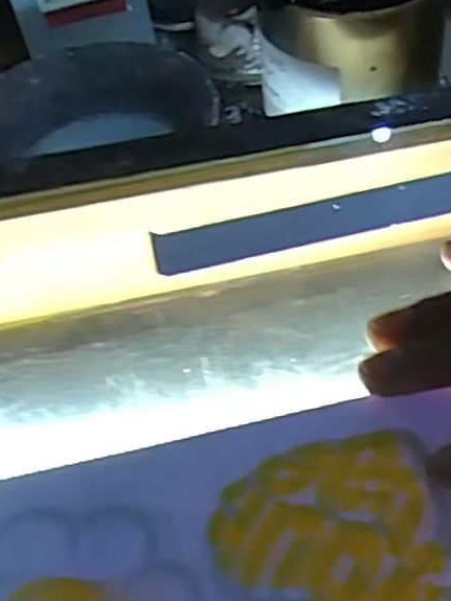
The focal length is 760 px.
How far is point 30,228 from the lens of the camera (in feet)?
0.983

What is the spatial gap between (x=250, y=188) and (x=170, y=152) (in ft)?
0.118

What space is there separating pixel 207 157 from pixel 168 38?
14.84 inches

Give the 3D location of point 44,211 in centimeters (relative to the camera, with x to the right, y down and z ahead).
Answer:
(-6.7, -3.3, 29.5)

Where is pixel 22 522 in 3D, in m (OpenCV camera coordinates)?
(-0.053, 0.059, 0.209)

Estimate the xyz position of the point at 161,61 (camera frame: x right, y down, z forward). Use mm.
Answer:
(-41, -159, 514)

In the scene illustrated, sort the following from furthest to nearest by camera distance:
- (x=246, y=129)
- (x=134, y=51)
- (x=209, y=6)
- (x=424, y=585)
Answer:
(x=209, y=6)
(x=134, y=51)
(x=246, y=129)
(x=424, y=585)

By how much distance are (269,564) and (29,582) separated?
6.1 cm

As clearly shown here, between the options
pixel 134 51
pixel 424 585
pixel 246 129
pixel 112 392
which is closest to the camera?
pixel 424 585

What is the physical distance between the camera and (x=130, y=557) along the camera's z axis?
20.1 centimetres

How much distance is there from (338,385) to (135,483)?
19.9 centimetres

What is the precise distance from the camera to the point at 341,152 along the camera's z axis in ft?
0.988

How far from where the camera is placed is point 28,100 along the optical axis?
0.517 m

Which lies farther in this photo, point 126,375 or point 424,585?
point 126,375

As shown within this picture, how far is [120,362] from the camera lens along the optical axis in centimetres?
40.1

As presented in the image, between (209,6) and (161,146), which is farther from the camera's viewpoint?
(209,6)

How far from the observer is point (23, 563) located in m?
0.202

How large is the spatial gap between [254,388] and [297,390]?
0.073 ft

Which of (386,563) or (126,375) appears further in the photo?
(126,375)

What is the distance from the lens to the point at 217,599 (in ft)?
0.631

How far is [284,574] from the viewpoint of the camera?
193 millimetres

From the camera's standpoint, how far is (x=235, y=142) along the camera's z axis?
0.308 m

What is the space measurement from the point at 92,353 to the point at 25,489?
0.643ft
